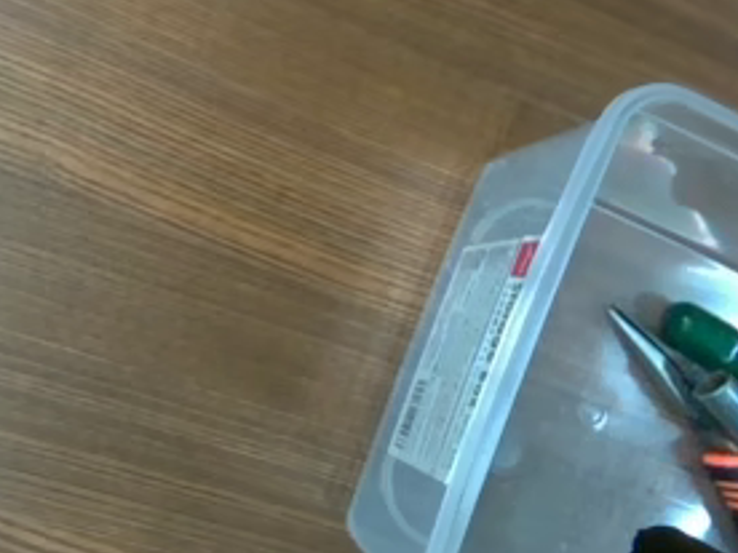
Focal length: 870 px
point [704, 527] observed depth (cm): 39.6
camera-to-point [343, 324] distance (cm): 33.9
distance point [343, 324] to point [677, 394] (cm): 14.3
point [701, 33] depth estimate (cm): 39.2
